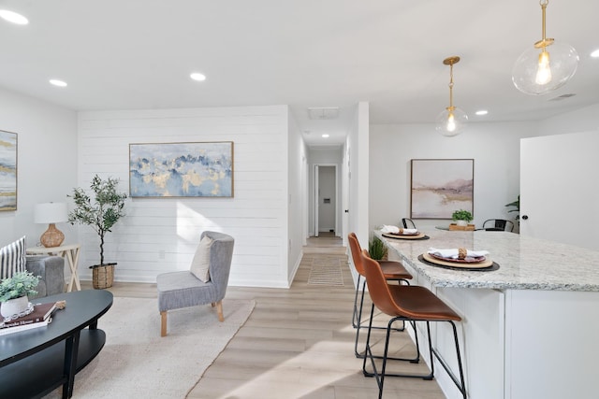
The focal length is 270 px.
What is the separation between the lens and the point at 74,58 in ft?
8.18

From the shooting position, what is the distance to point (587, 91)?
335 cm

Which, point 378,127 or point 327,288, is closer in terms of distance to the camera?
point 327,288

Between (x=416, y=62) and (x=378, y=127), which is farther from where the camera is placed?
(x=378, y=127)

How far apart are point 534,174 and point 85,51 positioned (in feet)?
18.2

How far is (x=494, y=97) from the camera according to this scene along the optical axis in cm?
356

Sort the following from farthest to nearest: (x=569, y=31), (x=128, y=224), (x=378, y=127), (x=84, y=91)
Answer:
1. (x=378, y=127)
2. (x=128, y=224)
3. (x=84, y=91)
4. (x=569, y=31)

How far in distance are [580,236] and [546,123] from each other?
2149mm

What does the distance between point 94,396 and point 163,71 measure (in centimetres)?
278

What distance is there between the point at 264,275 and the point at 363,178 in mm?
1938

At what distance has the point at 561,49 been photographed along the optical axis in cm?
147

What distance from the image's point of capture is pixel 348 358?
2145 mm

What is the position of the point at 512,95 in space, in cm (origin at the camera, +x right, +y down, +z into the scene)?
(277, -135, 349)

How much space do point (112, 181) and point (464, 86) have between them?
4854 mm

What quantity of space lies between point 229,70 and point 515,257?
2.83 meters

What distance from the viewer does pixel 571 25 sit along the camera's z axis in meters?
2.01

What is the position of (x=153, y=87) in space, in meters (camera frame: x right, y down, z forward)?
(-1.71, -1.32, 3.16)

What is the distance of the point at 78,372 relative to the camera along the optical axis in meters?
1.84

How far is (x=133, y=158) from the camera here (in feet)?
13.1

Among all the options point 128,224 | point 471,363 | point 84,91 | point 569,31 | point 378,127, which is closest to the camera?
point 471,363

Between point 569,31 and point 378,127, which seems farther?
point 378,127

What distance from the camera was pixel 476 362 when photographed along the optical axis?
1380 millimetres

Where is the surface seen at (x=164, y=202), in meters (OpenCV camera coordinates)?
(-2.00, 0.04, 3.97)
